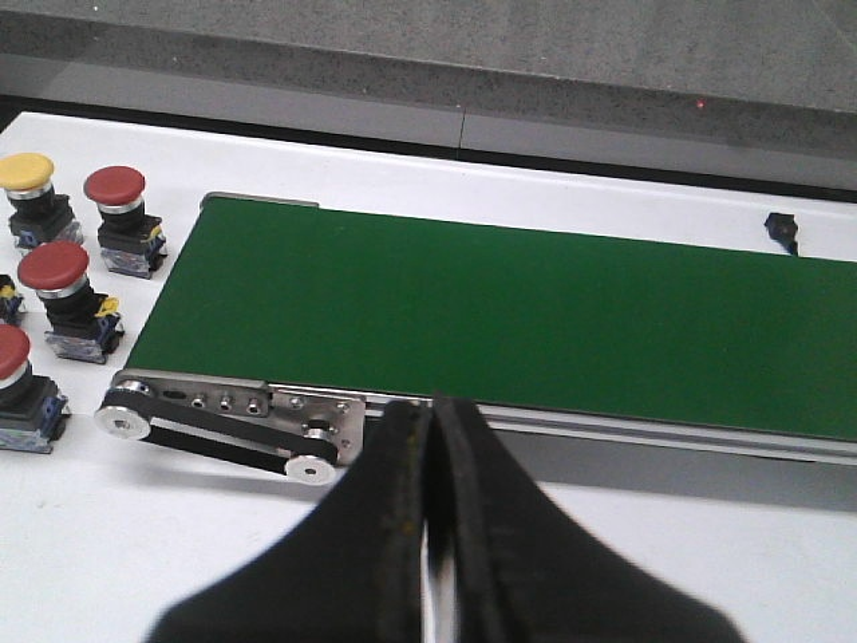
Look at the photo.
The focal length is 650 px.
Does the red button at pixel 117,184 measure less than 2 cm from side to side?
No
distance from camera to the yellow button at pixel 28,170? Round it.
44 cm
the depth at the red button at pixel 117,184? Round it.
44 cm
